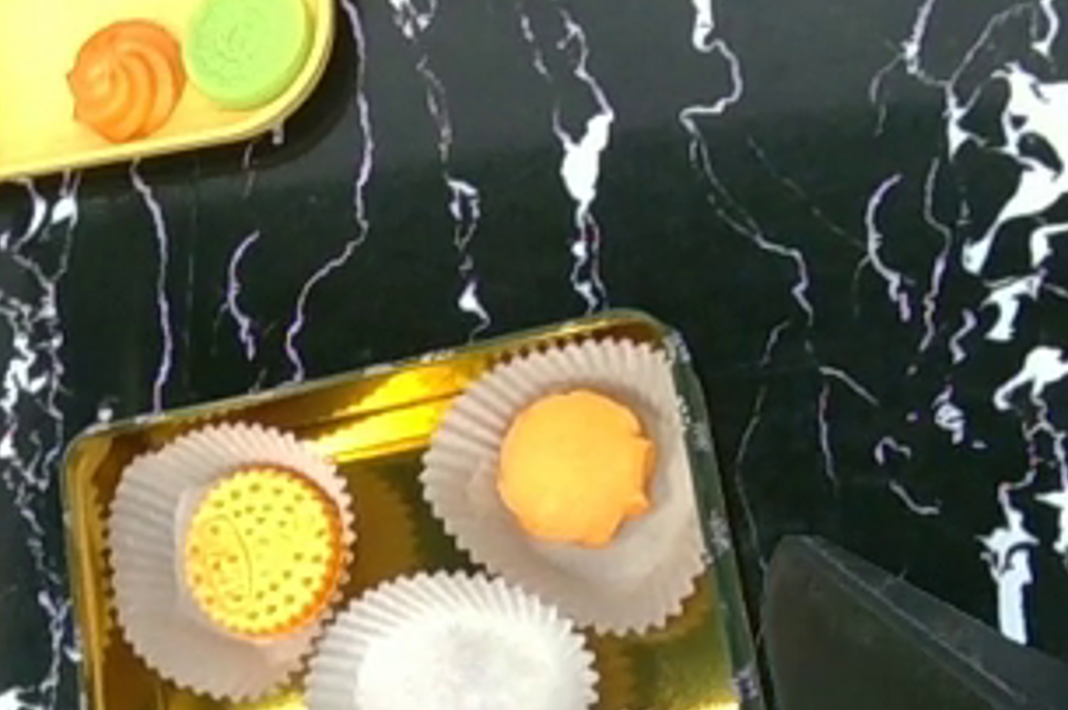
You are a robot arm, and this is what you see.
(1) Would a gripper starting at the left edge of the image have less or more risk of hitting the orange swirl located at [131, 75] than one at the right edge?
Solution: more
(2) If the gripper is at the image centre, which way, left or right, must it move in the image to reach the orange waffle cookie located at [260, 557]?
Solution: left
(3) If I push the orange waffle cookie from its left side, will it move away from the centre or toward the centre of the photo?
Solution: toward the centre
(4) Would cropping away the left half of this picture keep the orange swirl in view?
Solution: no
